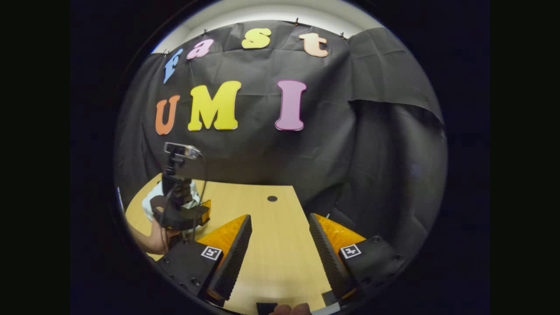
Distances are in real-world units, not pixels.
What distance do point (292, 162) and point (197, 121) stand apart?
2.096 feet

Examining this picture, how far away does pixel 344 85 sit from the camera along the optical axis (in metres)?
0.695

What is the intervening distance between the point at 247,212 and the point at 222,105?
0.654 meters

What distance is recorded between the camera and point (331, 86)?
69.3cm

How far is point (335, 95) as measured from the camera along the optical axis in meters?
0.718

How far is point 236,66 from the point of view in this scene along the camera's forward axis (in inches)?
23.33

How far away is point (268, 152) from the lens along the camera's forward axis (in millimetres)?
810

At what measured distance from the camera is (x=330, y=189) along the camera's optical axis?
0.971 meters

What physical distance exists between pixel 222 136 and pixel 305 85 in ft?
1.880

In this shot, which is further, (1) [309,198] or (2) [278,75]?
(1) [309,198]

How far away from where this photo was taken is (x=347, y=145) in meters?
0.852

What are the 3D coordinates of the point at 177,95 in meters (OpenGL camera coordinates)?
(-0.607, 0.513, -0.586)

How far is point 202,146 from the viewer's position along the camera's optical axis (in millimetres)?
762

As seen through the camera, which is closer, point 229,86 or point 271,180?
point 229,86

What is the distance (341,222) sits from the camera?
0.934 m

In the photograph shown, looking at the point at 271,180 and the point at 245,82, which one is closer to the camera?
the point at 245,82

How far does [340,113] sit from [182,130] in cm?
98.1

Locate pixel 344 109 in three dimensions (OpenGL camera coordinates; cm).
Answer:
(41.8, 43.8, -75.9)

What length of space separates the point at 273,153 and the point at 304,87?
477mm

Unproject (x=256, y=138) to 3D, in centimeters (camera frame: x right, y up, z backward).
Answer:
(-11.7, 19.9, -77.2)

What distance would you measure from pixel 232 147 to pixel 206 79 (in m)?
0.519
